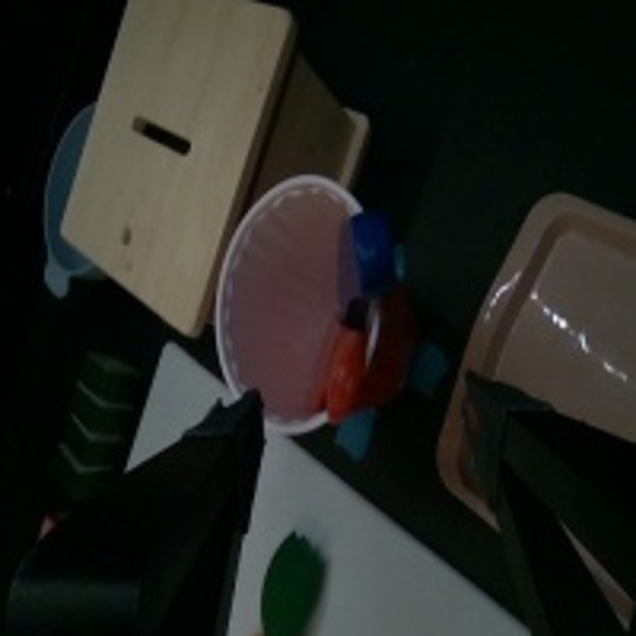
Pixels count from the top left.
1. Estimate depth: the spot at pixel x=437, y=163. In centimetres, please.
33.8 centimetres
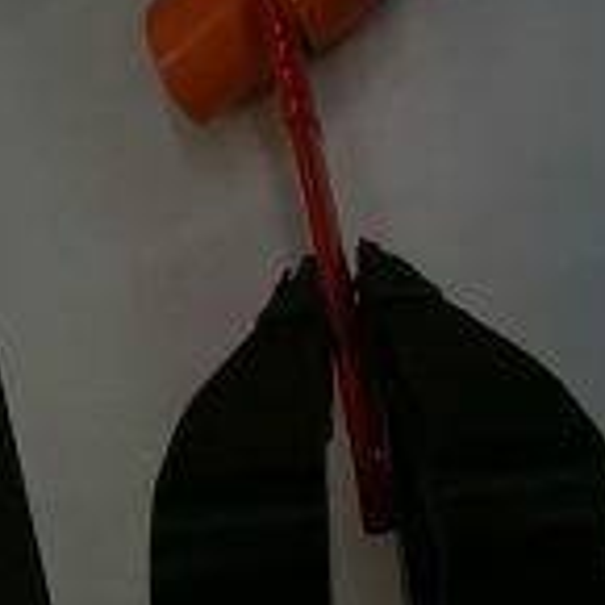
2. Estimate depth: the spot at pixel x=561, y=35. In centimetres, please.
18.8 centimetres
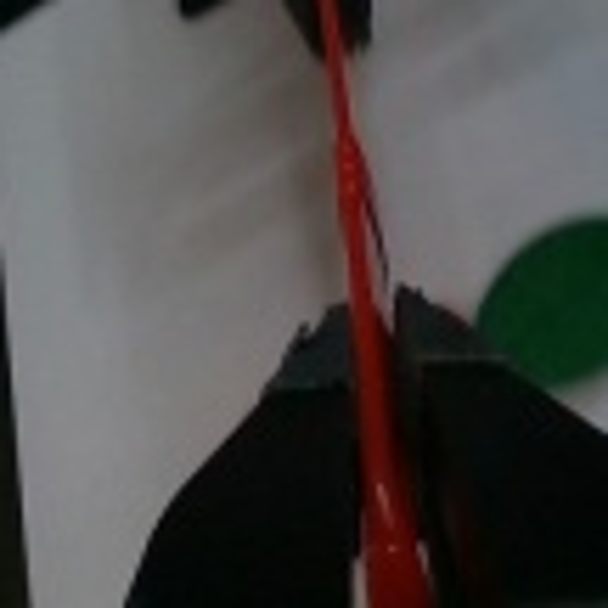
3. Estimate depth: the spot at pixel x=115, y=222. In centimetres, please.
35.6 centimetres
